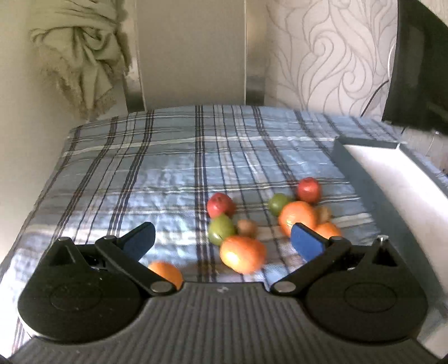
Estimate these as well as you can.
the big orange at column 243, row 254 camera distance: 6.3 inches
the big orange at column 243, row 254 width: 1.6 inches
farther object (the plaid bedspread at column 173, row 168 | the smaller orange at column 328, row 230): the plaid bedspread
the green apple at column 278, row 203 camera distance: 8.8 inches
